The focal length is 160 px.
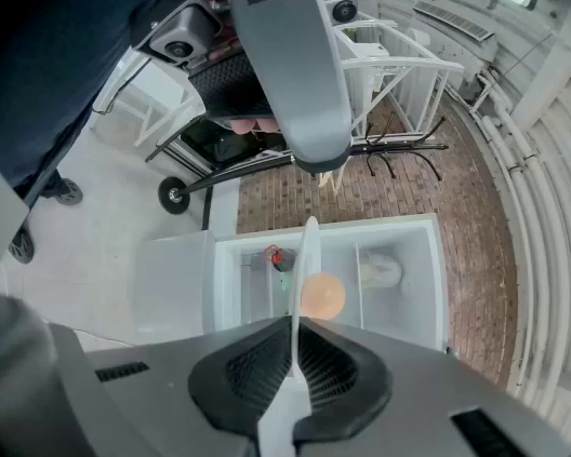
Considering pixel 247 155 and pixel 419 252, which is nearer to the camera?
pixel 419 252

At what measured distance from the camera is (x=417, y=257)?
0.46 m

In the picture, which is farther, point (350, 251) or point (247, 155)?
point (247, 155)

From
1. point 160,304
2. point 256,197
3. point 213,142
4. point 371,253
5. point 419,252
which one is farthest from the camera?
point 256,197

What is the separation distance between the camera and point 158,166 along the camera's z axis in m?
1.03

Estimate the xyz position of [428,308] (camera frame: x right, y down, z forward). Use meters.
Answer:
(0.456, 0.254, 0.374)

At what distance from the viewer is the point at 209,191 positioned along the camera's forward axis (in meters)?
1.46

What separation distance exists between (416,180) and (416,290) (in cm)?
89.1

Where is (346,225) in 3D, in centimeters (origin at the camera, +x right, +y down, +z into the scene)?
(19.6, -1.2, 50.3)

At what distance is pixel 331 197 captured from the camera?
1.16 meters

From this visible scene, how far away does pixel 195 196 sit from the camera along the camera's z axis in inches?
52.69

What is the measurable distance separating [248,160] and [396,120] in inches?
51.68

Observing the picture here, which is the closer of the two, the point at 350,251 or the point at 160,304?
the point at 160,304

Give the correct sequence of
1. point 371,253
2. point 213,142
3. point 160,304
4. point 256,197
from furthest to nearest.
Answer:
point 256,197
point 213,142
point 371,253
point 160,304

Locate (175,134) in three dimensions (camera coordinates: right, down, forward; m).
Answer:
(-0.677, -0.578, 0.847)

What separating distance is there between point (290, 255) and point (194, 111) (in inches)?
38.57

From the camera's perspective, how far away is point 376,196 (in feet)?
3.39

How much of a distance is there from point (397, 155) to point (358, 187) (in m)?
0.43

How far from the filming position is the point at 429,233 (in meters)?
0.40

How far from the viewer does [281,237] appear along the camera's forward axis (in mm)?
574

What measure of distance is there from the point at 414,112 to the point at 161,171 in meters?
1.96

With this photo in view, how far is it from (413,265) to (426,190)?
0.79 meters

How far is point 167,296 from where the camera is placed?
1.922 ft
